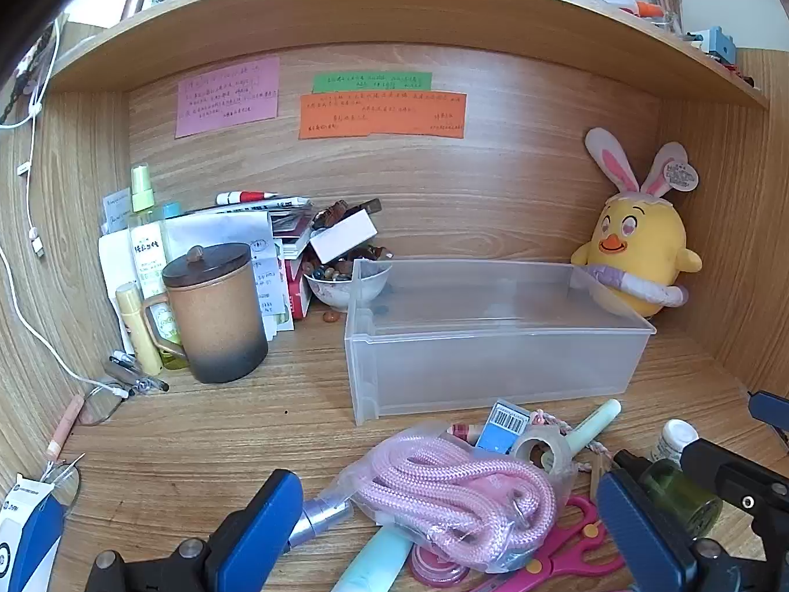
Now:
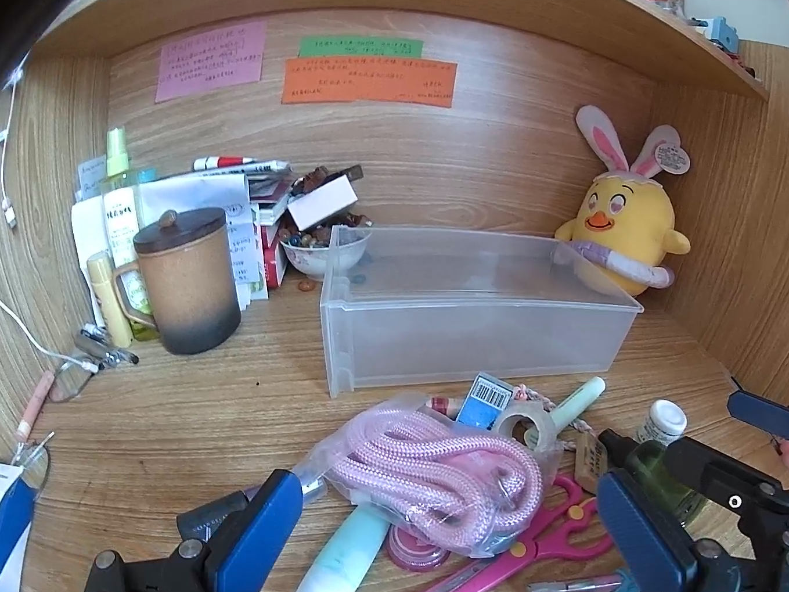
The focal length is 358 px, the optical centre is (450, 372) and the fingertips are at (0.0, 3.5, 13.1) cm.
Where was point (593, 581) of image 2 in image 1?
out of view
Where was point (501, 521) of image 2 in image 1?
[515, 539]
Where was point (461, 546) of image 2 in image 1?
[478, 563]
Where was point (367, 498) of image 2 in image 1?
[391, 519]
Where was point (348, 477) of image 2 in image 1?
[373, 499]
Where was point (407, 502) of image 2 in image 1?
[428, 523]
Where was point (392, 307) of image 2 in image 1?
[414, 339]
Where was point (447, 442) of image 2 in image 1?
[466, 466]
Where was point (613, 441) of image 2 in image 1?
[627, 461]
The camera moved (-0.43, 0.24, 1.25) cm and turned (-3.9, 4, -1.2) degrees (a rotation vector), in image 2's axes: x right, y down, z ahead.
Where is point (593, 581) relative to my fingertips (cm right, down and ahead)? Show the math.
Same point in image 1: out of view, so can't triangulate
Estimated depth: about 15.4 cm
Right of the camera: about 7.5 cm
Down from the camera: about 11.0 cm
From the fingertips = (right, down, depth) - fingertips = (7.5, 11.0, 15.4) - (0.0, 3.5, 13.1) = (7.5, 7.5, 2.3) cm
Between the fingers? no
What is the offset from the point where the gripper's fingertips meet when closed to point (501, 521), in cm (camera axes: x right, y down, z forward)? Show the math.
Same point in image 1: (515, 539)
Lens distortion: too large to triangulate
Estimated depth: about 14.7 cm
Right of the camera: about 2.2 cm
Down from the camera: about 6.6 cm
From the fingertips = (right, down, depth) - fingertips = (2.2, 6.6, 14.7) - (0.0, 3.5, 13.1) = (2.2, 3.1, 1.6) cm
Between the fingers? no
